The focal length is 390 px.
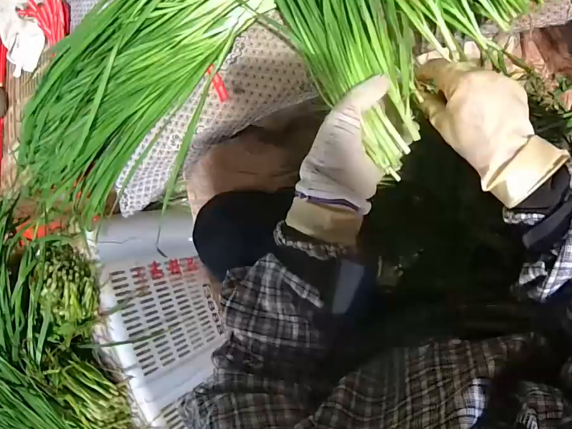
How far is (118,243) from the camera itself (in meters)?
0.601

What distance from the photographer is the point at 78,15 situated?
53.9cm

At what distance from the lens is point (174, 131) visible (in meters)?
0.459

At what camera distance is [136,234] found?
638 millimetres

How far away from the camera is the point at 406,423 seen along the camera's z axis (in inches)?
8.87

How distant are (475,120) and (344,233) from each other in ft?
0.500

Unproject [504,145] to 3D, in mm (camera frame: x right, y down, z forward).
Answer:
(172, -52, 269)

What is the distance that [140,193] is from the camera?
1.723 ft

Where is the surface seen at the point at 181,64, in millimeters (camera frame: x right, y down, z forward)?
(-129, -170, 424)

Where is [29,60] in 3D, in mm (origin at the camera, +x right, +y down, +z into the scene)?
(-514, -264, 590)

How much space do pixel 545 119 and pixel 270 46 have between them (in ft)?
1.708

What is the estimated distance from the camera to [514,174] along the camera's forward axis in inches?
10.33

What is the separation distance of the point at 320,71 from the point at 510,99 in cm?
18.9

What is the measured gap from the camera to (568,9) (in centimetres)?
32.6

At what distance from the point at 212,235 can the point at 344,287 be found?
0.162 meters

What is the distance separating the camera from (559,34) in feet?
1.729
